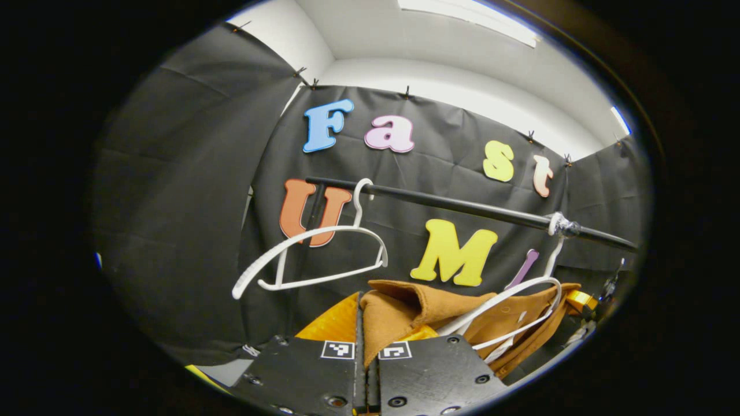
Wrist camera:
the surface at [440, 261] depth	655 mm.
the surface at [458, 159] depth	707 mm.
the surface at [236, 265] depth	650 mm.
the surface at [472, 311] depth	108 mm.
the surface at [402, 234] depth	692 mm.
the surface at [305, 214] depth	732 mm.
